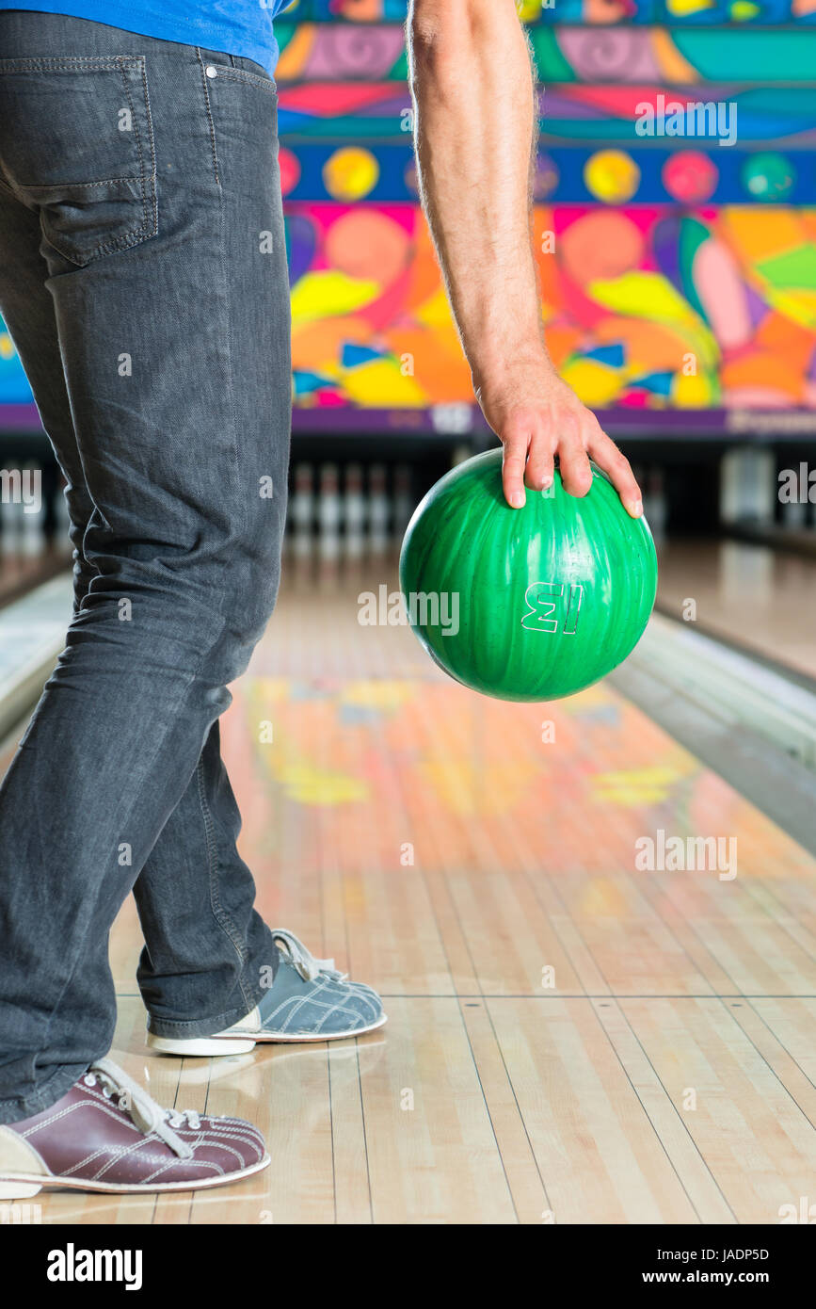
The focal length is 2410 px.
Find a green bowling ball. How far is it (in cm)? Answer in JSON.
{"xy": [526, 583], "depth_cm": 207.3}
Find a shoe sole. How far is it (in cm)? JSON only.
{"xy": [246, 1042], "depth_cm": 227.1}
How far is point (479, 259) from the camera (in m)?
2.053
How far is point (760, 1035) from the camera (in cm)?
230.8
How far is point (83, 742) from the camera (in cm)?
188.2
